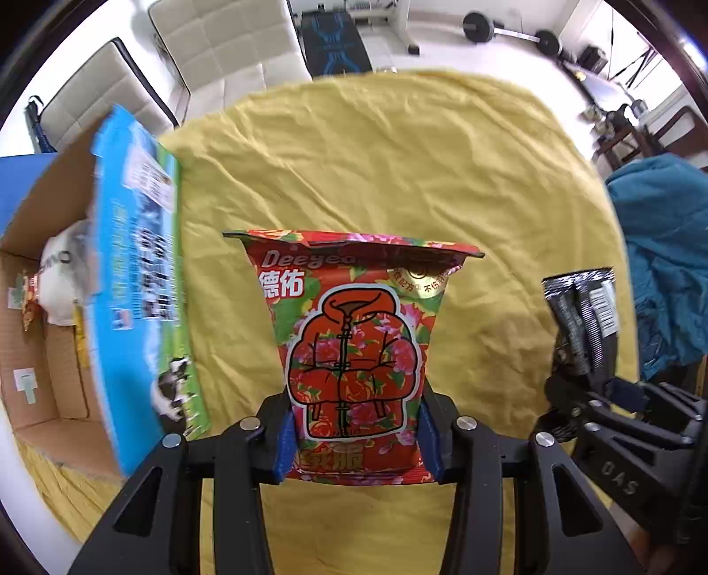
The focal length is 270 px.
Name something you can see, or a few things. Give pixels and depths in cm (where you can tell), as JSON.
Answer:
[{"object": "red floral snack packet", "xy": [354, 345], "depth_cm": 8.9}, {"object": "open cardboard box", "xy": [40, 335]}, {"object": "black packet", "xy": [583, 319]}, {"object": "yellow cloth", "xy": [376, 168], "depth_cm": 19.2}, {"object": "barbell", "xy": [508, 32]}]

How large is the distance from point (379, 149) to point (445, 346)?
159 millimetres

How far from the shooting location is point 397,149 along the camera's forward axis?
0.634ft

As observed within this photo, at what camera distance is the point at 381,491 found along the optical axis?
0.168 m

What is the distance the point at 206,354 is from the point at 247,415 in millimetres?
54

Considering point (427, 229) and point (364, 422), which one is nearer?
point (364, 422)

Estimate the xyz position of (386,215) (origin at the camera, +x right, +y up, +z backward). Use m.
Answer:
(0.023, 0.062, -0.189)

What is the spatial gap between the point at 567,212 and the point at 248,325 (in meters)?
0.284

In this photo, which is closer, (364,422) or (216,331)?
(364,422)

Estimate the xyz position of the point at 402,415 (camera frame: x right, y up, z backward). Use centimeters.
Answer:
(1.7, -4.1, -9.1)

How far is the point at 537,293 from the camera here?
17.7 cm

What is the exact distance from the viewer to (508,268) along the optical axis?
182mm

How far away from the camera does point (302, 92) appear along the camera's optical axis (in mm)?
196

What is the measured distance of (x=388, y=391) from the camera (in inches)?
3.55

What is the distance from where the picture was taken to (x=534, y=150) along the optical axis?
0.186 meters

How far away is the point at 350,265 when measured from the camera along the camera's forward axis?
8.7cm

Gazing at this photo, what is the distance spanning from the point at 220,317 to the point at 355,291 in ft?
0.443
